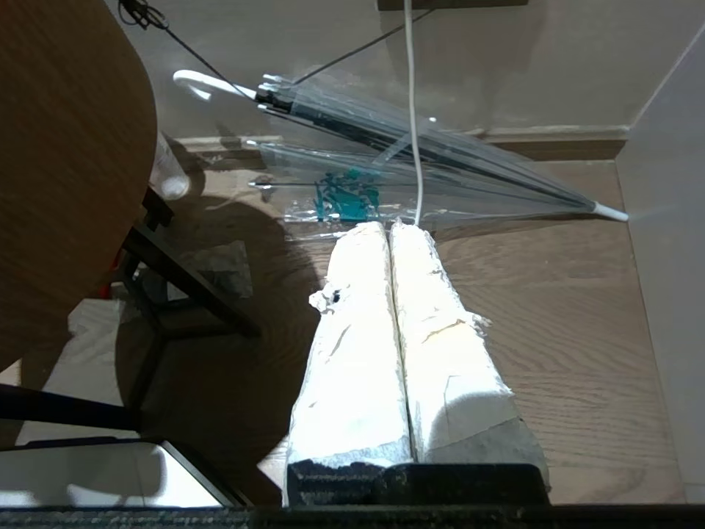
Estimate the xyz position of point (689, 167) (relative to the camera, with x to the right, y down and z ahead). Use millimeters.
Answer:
(433, -124, 613)

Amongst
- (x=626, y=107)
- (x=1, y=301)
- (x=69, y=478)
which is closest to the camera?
(x=1, y=301)

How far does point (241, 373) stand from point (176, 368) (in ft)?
0.34

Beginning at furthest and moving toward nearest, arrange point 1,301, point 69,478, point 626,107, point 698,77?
point 626,107 → point 698,77 → point 69,478 → point 1,301

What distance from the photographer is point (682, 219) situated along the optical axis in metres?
0.63

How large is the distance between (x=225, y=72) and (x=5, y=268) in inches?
19.39

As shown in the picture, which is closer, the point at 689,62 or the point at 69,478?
the point at 69,478

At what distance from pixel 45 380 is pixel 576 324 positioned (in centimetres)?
84.2

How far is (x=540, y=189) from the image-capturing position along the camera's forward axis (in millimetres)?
751

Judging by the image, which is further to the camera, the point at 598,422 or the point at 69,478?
the point at 598,422

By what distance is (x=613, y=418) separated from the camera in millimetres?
666

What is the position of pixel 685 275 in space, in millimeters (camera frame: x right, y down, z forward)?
(433, 14, 619)

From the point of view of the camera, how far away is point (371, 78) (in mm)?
669

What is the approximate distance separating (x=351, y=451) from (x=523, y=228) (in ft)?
2.54

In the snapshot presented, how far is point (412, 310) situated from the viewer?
9.1cm

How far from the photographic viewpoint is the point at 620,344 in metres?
0.70

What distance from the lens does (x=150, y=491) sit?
17.22 inches

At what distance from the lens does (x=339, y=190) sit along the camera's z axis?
2.317ft

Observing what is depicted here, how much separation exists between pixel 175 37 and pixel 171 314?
1.349 feet

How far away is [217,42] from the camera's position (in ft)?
2.02

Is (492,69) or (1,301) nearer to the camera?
(1,301)

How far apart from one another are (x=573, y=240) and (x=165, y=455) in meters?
0.66

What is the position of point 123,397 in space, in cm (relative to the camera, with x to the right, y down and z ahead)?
(-35.7, 20.7, 73.2)
